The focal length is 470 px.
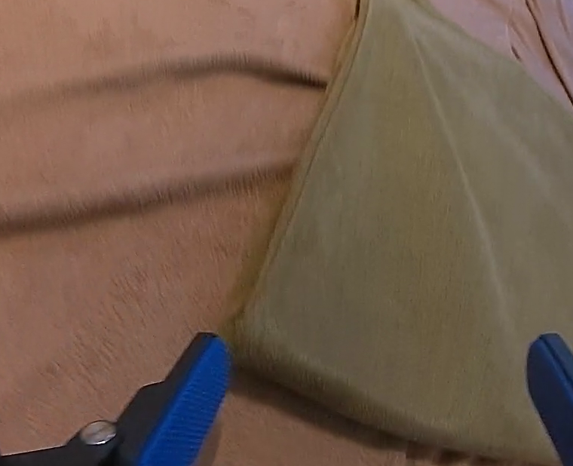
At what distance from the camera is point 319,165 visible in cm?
20.1

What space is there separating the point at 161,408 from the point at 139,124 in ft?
0.42

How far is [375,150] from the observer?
0.22m

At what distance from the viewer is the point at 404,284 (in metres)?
0.20

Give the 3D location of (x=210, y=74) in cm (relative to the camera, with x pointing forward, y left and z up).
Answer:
(20.7, 3.7, 7.3)

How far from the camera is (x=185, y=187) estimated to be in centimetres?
17.9

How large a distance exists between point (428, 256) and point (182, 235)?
0.11m

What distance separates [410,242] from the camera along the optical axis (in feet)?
0.69

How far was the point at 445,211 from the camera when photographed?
227mm

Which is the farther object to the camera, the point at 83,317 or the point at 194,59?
the point at 194,59

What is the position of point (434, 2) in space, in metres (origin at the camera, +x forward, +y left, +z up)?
(0.346, -0.120, 0.197)

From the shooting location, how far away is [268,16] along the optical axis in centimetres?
24.1

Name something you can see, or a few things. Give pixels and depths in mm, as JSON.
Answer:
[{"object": "olive cloth", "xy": [461, 219], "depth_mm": 229}, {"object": "orange bedspread", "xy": [69, 143], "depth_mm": 164}]

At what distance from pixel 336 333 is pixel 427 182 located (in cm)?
10.2

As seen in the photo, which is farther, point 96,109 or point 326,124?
point 326,124

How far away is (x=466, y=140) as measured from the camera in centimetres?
26.2

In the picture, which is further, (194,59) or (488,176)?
(488,176)

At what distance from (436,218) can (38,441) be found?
19.9cm
